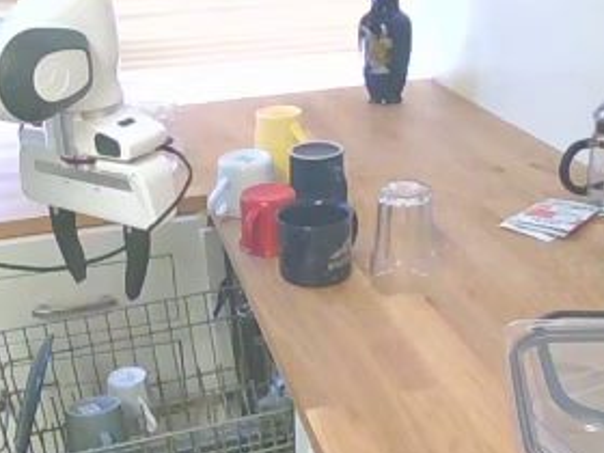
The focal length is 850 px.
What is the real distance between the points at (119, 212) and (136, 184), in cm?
5.3
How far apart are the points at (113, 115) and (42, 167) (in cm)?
12.4
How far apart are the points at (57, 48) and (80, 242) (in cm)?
28.3
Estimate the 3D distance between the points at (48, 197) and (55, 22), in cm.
22.8
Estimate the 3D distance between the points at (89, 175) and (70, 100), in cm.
12.3
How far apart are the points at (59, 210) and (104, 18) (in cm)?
23.4
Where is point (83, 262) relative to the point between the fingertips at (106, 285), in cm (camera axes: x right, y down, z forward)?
-3.1, -2.7, 1.8
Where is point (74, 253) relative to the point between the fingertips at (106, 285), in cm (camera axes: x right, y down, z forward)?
-3.8, -3.7, 0.3
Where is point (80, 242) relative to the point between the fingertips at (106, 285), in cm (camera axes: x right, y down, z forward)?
-3.2, -5.0, 0.9
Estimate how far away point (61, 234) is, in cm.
97.0
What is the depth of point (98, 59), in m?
0.84
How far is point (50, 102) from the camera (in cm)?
77.5
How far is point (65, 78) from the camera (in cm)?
78.6
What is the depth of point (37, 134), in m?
0.94
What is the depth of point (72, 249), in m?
0.97
